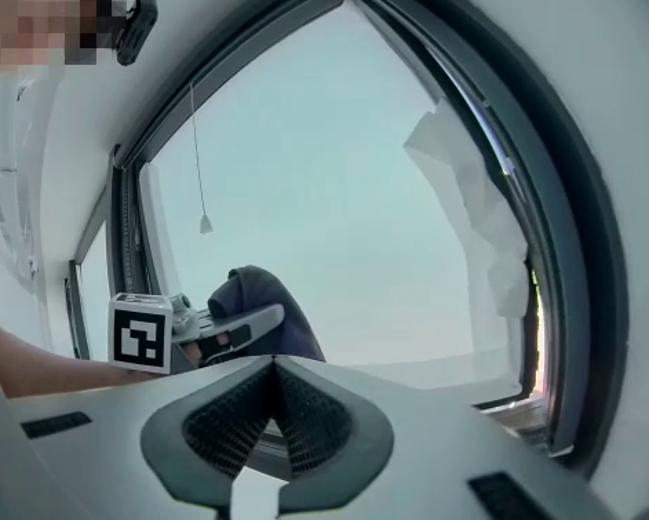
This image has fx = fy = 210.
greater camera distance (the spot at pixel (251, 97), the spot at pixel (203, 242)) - the spot at pixel (203, 242)
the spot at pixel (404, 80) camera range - 11 inches
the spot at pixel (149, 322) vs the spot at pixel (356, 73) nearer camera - the spot at pixel (149, 322)
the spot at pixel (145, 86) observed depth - 13 inches
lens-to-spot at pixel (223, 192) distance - 17 inches
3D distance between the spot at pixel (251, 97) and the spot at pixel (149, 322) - 20 inches
